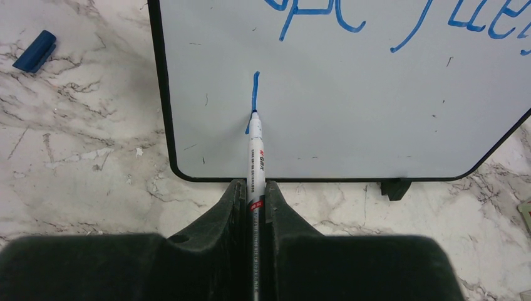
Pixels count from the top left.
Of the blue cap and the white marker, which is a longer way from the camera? The blue cap.
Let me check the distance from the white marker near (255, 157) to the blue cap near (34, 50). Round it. 9 inches.
